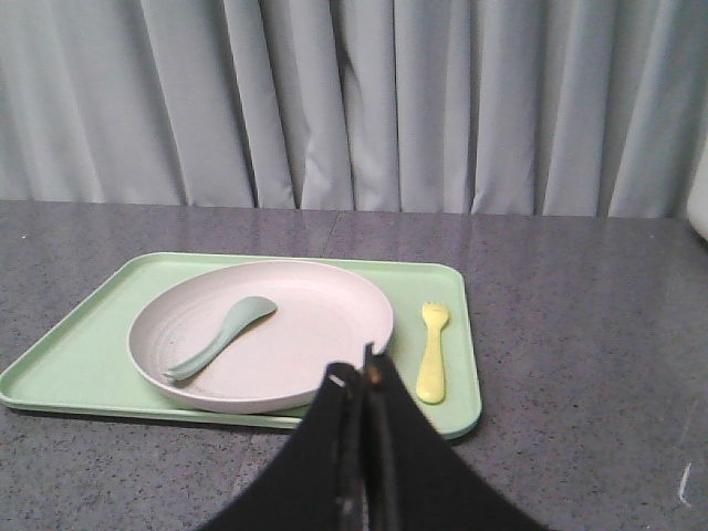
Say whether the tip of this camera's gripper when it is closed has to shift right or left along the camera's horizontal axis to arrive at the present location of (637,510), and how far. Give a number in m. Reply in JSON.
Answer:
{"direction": "right", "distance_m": 0.171}

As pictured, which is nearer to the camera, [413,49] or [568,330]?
[568,330]

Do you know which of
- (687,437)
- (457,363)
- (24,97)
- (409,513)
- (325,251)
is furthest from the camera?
(24,97)

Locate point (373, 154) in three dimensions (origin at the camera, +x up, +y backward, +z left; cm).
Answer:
(14.2, -78.6, -3.3)

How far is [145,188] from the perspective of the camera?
0.849 m

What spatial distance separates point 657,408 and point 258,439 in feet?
0.982

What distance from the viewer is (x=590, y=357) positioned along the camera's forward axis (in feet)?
1.558

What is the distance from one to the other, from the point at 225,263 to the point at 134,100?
31.5cm

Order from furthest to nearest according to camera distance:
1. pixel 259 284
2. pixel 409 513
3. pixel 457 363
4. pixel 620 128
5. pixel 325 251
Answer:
1. pixel 620 128
2. pixel 325 251
3. pixel 259 284
4. pixel 457 363
5. pixel 409 513

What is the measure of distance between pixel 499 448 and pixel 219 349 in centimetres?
24.2

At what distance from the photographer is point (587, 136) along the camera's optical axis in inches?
29.14

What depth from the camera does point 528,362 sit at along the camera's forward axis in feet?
1.540

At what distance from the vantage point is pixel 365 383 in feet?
0.327

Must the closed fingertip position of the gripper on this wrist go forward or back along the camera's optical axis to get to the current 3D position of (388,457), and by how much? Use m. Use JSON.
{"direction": "back", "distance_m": 0.040}

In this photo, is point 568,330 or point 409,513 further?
point 568,330

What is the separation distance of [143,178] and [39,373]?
1.446 feet

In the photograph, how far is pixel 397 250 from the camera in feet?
2.249

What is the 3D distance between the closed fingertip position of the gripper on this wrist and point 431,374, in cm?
33.8

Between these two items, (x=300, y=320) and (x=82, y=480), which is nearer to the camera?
(x=82, y=480)

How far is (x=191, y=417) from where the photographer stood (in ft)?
1.307

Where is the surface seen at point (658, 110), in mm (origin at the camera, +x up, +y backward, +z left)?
(184, -708, -397)

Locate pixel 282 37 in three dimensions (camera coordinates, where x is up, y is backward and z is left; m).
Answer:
(0.291, -0.739, 0.092)

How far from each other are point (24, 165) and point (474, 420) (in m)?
0.807

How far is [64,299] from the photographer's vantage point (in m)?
0.581

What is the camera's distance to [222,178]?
82.2 cm

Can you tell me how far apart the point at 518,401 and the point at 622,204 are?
0.470m

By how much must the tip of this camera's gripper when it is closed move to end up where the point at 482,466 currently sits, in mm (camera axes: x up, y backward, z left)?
(-111, -250, -86)
